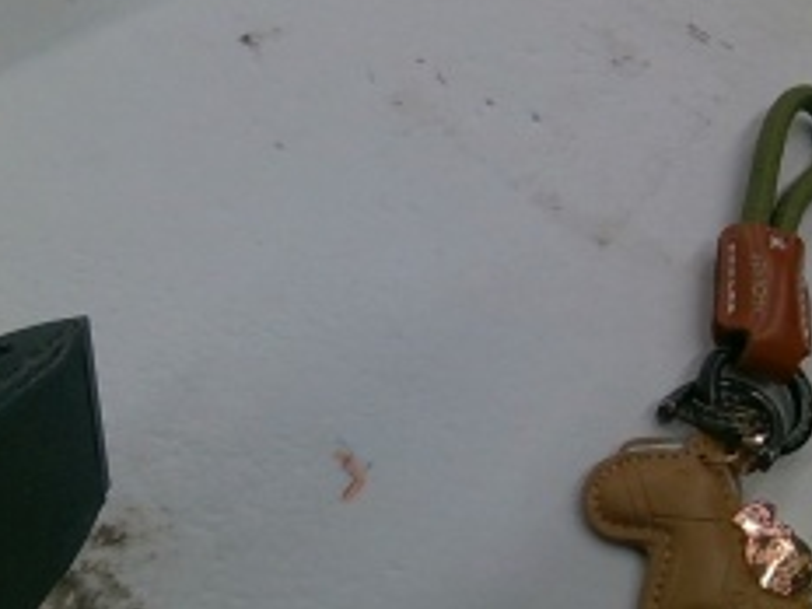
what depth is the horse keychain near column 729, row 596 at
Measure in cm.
Roughly 14.8 cm from the viewpoint.
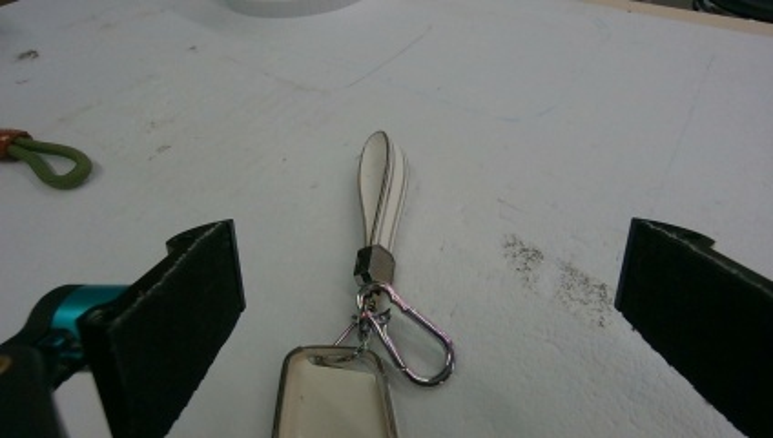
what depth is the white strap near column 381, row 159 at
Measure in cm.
Roughly 20.3 cm from the viewpoint.
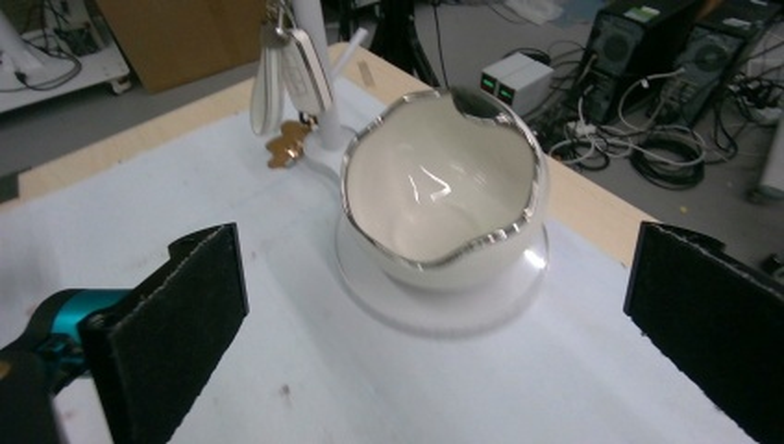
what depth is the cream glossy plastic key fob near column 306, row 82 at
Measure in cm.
Roughly 31.9 cm from the viewpoint.
